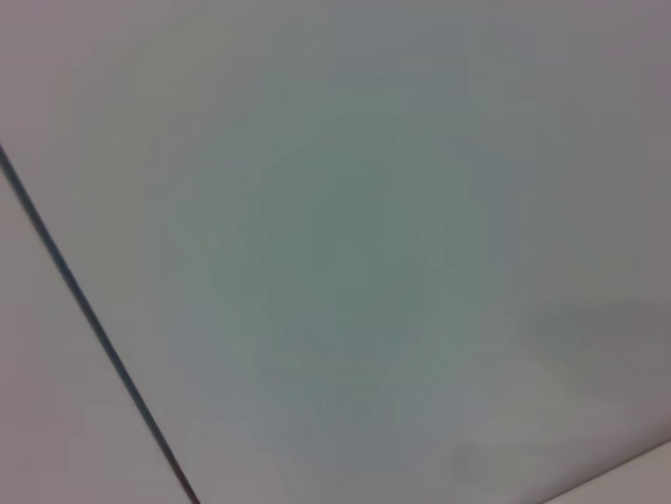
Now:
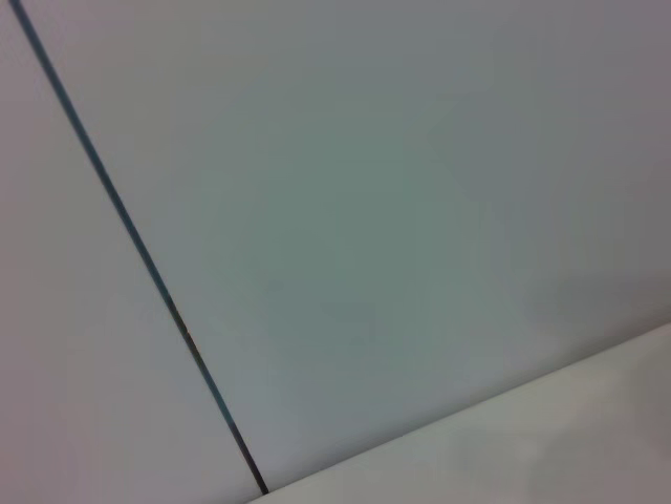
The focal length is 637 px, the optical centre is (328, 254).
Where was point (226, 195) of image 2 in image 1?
[223, 342]
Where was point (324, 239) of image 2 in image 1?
[322, 377]
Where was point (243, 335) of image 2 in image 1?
[241, 476]
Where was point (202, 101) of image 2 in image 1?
[199, 256]
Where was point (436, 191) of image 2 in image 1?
[434, 325]
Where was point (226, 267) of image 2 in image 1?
[223, 410]
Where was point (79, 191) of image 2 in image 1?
[74, 349]
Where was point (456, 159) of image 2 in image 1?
[452, 293]
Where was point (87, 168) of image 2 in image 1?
[82, 326]
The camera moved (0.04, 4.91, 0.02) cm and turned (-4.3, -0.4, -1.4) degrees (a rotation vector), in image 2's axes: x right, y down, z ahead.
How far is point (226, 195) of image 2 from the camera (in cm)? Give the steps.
Same point in image 1: (223, 342)
Lens distortion: small
Corrected for the turn = (223, 342) rotated by (4.3, 0.4, 1.4) degrees = (227, 291)
Parallax in y = 291 − 195 = 96 px
Pixels from centre = 291 − 254 = 37 px
Depth = (focal length × move down − pixels from centre × move ahead) ÷ parallax = (637 × 4.91 − 37 × 0.02) ÷ 96 = (3127.67 − 0.74) ÷ 96 = 3126.93 ÷ 96 = 32.6 cm
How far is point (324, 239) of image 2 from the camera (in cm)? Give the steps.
Same point in image 1: (322, 377)
Lens distortion: small
Corrected for the turn = (322, 377) rotated by (4.3, 0.4, 1.4) degrees = (324, 328)
Parallax in y = 328 − 239 = 89 px
Pixels from centre = 328 − 254 = 74 px
Depth = (focal length × move down − pixels from centre × move ahead) ÷ parallax = (637 × 4.91 − 74 × 0.02) ÷ 89 = (3127.67 − 1.48) ÷ 89 = 3126.19 ÷ 89 = 35.1 cm
